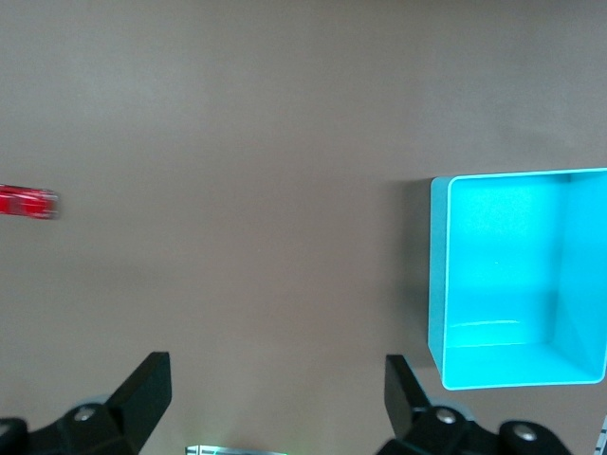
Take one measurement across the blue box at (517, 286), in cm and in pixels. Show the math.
Physical size ≈ 32.5 cm
Edges: (517, 173), (517, 385)
Size in pixels = 385 - 173 = 212 px
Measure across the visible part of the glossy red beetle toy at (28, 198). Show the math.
Physical size ≈ 4.7 cm
Edges: (27, 216), (30, 188)
Size in pixels = √((30 - 27)² + (216 - 188)²) = 28 px
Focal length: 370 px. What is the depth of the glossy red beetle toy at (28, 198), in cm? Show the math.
Distance = focal length × physical size / size in pixels = 370 × 4.7 / 28 = 62.1 cm
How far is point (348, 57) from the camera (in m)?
0.539
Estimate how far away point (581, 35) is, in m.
0.530
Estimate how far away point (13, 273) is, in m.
0.620
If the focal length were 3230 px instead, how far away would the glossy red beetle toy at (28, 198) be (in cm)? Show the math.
Distance = focal length × physical size / size in pixels = 3230 × 4.7 / 28 = 542.2 cm
